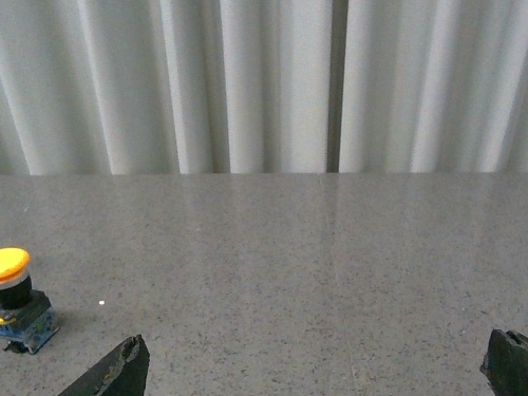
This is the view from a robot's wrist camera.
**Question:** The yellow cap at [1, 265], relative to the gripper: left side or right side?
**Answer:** Left.

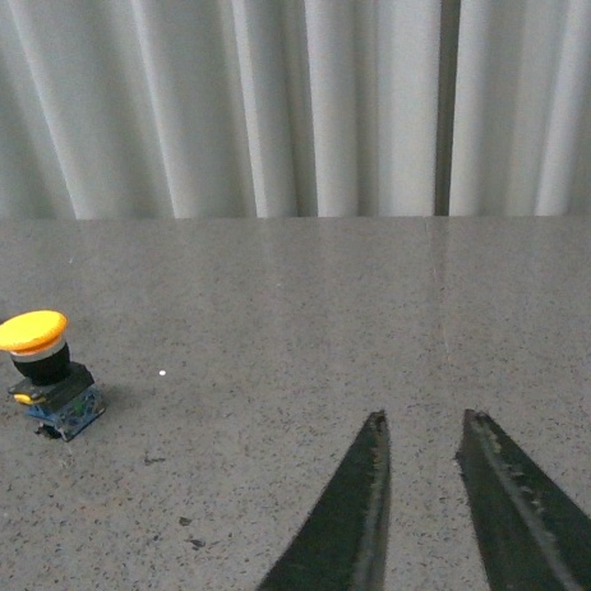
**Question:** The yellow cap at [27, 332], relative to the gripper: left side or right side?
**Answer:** Left.

